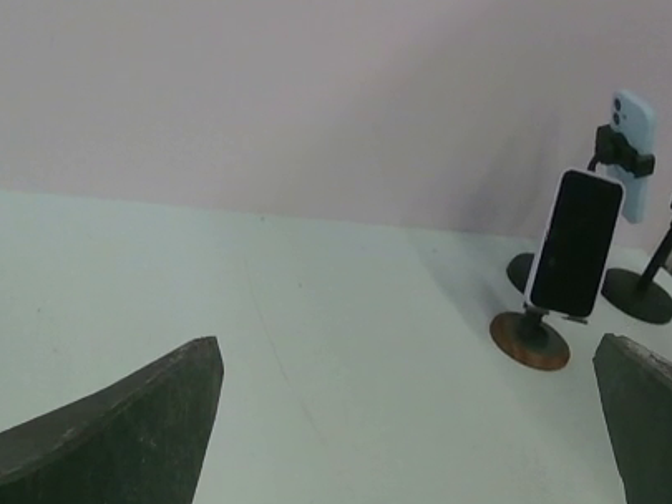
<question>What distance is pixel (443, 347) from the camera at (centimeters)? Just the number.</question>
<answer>64.1</answer>
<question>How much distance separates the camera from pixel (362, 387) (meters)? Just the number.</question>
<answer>0.562</answer>
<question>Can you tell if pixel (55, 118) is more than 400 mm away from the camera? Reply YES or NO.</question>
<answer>YES.</answer>
